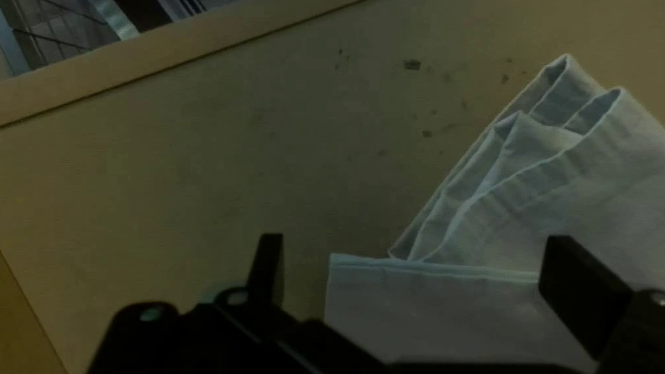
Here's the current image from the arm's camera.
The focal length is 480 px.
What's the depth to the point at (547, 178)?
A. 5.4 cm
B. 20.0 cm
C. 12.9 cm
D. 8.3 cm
B
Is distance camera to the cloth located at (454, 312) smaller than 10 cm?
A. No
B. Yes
A
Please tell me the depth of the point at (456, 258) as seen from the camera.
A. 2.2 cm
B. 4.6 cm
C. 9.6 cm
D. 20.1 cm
D
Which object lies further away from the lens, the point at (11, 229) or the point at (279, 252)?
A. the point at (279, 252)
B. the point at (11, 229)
B
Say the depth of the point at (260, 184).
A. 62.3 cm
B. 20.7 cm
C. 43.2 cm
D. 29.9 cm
B
